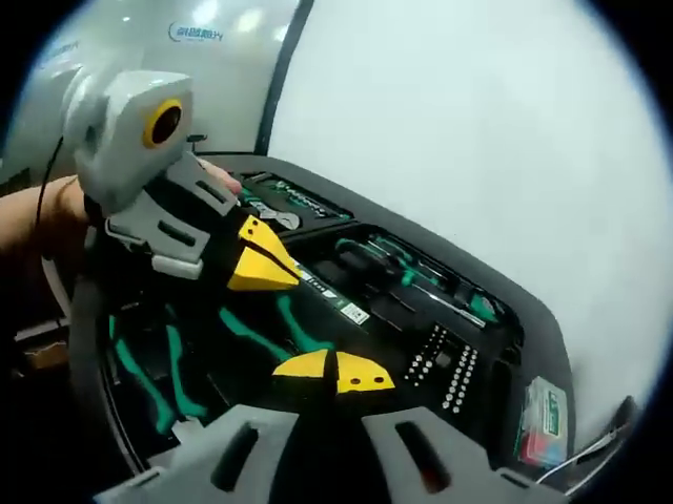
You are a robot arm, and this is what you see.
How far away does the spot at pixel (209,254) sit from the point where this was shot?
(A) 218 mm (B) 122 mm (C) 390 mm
(B)
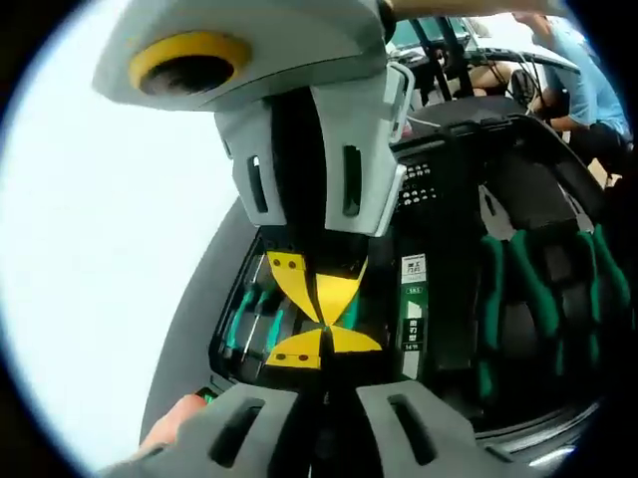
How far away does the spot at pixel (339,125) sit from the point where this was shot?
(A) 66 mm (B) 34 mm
(A)
